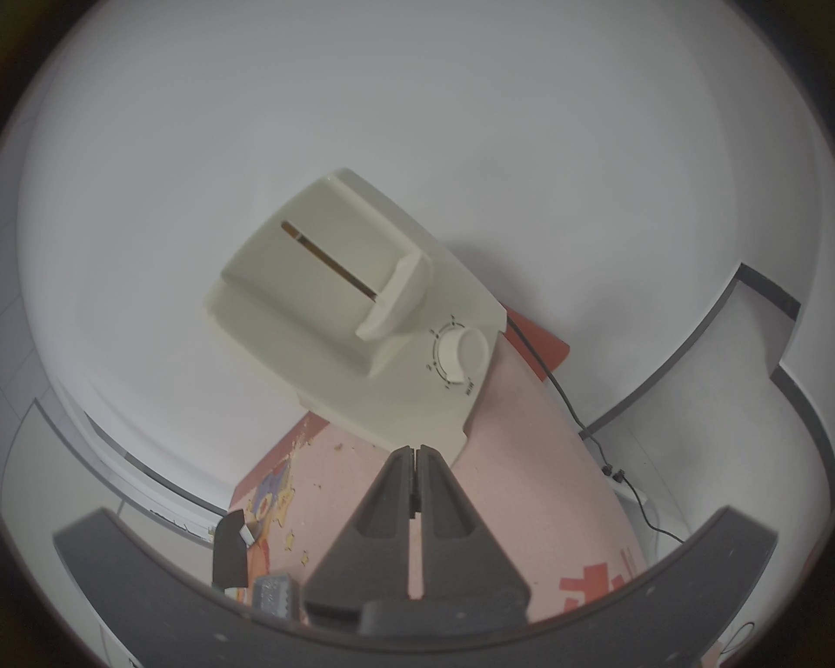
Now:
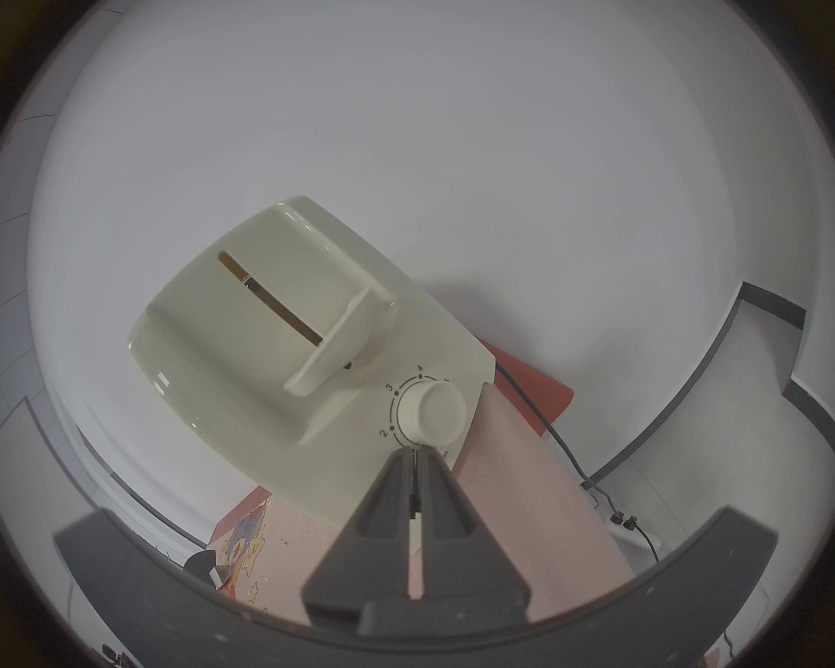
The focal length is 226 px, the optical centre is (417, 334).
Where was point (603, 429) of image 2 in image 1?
[596, 385]
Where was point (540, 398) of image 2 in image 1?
[540, 350]
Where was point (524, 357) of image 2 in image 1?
[526, 312]
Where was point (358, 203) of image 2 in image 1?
[374, 168]
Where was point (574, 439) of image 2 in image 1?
[569, 391]
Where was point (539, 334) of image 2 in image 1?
[541, 292]
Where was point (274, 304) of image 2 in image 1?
[337, 263]
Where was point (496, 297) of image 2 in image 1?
[503, 256]
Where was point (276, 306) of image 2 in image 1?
[339, 265]
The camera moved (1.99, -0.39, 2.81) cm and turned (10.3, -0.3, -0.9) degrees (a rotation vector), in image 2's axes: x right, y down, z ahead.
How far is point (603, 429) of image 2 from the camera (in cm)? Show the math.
In image 1: (596, 385)
Lens distortion: too large to triangulate
Estimated depth ≈ 40.0 cm
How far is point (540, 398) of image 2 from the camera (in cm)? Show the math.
In image 1: (540, 350)
Lens distortion: too large to triangulate
Estimated depth ≈ 30.3 cm
